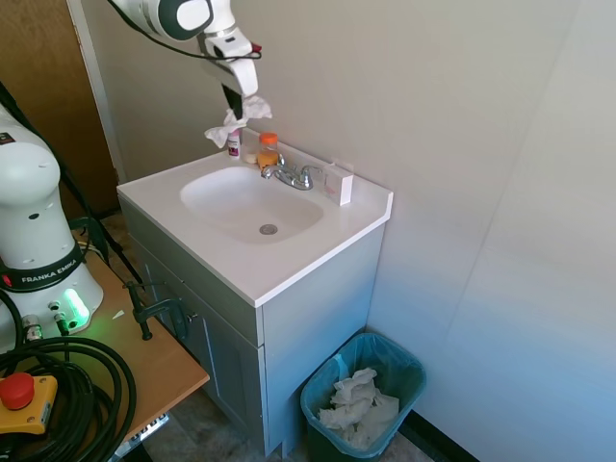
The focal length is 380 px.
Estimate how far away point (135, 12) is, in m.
0.698
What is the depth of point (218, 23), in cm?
74.0
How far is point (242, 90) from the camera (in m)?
0.798
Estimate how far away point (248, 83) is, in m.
0.786
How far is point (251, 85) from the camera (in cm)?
79.2
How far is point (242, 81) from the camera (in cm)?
77.6
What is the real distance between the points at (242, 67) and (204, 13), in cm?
11.4
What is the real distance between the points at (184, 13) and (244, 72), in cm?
15.0
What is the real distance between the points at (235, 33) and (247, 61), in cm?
6.0
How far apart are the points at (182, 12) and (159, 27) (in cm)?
5.2
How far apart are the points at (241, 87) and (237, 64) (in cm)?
4.4
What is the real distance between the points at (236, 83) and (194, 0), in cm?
17.3
